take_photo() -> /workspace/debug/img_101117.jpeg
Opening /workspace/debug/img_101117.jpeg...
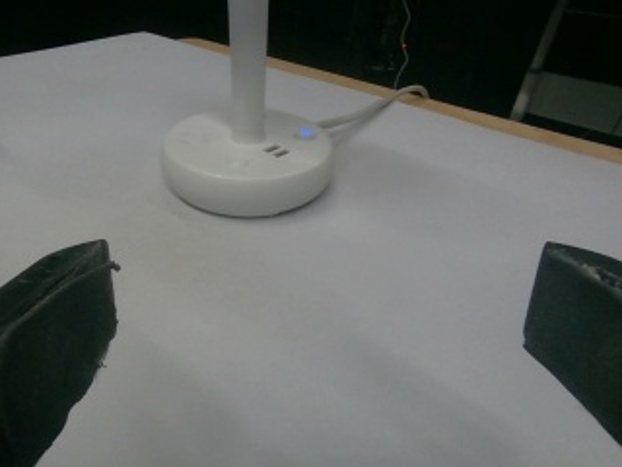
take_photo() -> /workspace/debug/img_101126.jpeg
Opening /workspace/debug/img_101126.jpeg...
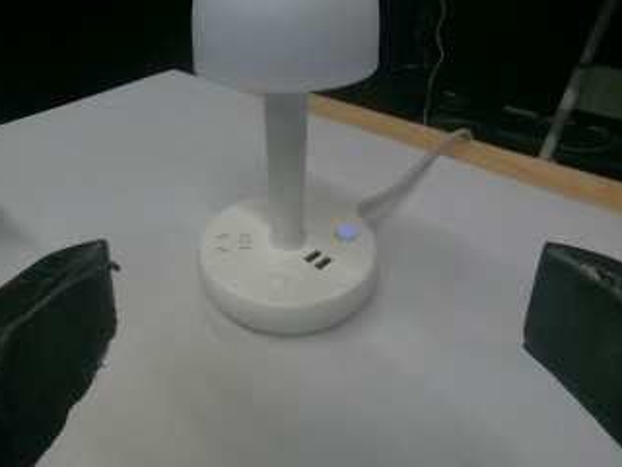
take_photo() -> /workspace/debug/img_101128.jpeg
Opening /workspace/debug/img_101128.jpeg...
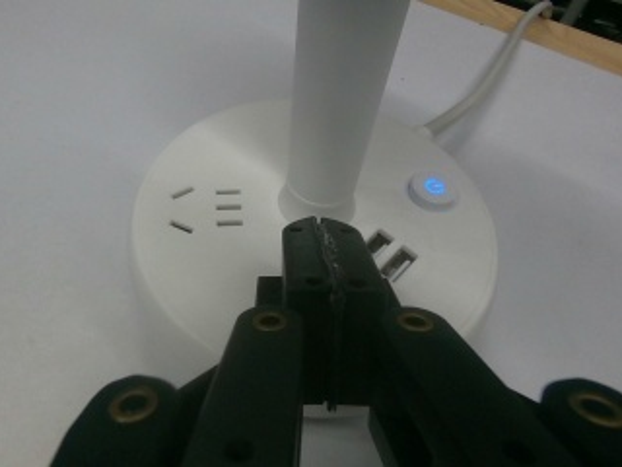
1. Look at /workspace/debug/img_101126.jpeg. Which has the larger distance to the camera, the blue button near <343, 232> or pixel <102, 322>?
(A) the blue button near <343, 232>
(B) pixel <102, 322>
(A)
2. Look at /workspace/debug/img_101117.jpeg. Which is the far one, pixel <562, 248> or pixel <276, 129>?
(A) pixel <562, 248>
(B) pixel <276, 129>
(B)
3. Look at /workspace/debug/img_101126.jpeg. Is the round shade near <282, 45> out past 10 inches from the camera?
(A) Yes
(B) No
(B)
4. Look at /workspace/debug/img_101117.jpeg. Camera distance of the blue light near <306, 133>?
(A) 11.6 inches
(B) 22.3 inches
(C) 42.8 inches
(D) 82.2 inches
(A)
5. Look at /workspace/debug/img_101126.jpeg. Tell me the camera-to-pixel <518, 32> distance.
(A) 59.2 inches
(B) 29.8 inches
(A)
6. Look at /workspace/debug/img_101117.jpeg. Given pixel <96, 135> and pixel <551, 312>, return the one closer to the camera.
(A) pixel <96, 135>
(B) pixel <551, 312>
(B)
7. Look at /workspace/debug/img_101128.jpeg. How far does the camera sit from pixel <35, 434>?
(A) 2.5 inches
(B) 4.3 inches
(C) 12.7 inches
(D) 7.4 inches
(B)
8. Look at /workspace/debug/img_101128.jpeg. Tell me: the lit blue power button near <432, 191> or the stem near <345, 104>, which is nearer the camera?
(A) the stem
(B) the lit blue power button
(A)
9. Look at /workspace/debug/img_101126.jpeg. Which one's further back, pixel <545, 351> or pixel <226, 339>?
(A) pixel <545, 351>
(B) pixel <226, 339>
(B)
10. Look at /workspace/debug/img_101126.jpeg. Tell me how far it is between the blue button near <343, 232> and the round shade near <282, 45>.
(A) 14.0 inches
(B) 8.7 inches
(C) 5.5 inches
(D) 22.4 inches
(C)
